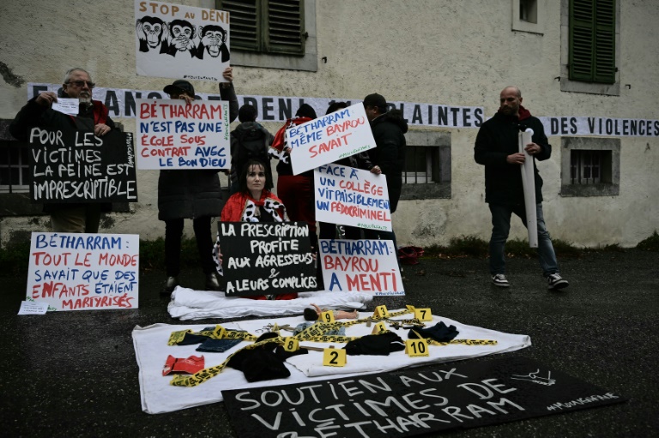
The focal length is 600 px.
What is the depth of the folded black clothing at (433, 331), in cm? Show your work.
Edges: (411, 328), (458, 334)
Actual size ≈ 30.3 cm
Size in pixels = √((458 - 411)² + (334 - 328)²) = 47 px
Depth = focal length × actual size / size in pixels = 600 × 30.3 / 47 = 386.8 cm
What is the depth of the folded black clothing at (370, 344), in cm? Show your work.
Edges: (345, 351), (403, 341)
Actual size ≈ 34.6 cm
Size in pixels = √((403 - 345)² + (351 - 341)²) = 59 px
Depth = focal length × actual size / size in pixels = 600 × 34.6 / 59 = 351.9 cm
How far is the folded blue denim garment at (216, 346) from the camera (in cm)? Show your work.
Edges: (195, 350), (241, 340)
Actual size ≈ 28.6 cm
Size in pixels = √((241 - 195)² + (350 - 340)²) = 47 px
Depth = focal length × actual size / size in pixels = 600 × 28.6 / 47 = 365.1 cm
